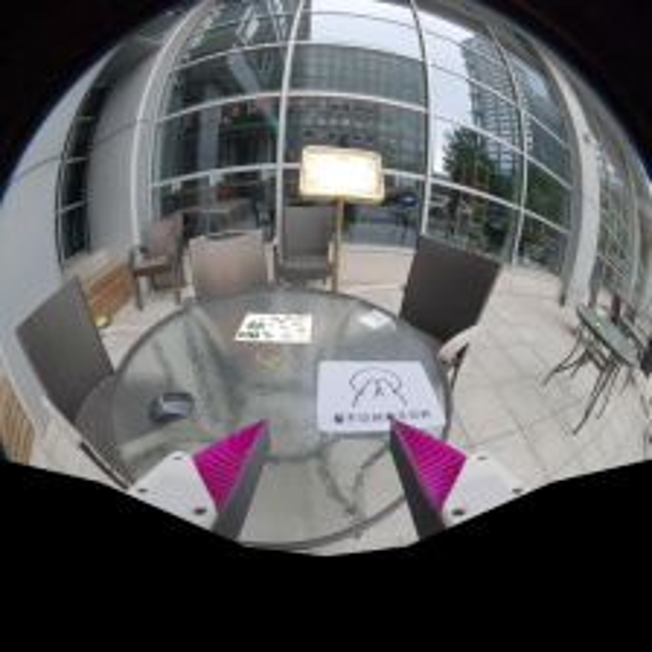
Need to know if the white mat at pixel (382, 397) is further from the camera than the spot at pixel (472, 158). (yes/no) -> no
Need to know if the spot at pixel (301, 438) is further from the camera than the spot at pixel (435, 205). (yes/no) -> no
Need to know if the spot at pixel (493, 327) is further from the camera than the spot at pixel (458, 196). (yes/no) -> no
